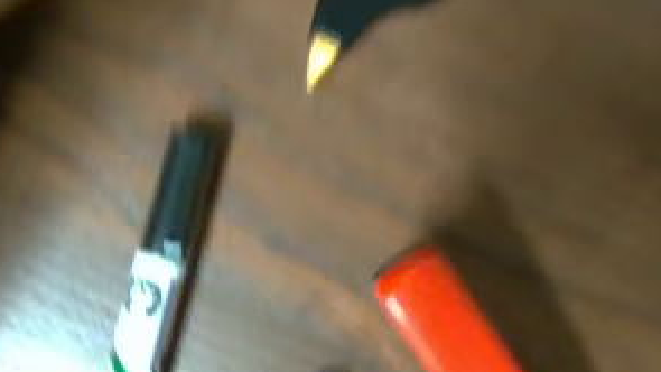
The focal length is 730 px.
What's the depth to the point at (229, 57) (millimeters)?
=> About 226 mm.
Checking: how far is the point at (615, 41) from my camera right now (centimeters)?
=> About 22.5 cm.
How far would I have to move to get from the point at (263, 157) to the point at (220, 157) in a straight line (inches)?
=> About 0.5 in.
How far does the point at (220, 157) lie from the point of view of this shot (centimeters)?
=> About 22.5 cm.
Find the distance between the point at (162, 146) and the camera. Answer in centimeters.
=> About 22.5 cm.
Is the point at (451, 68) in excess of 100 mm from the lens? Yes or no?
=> Yes.
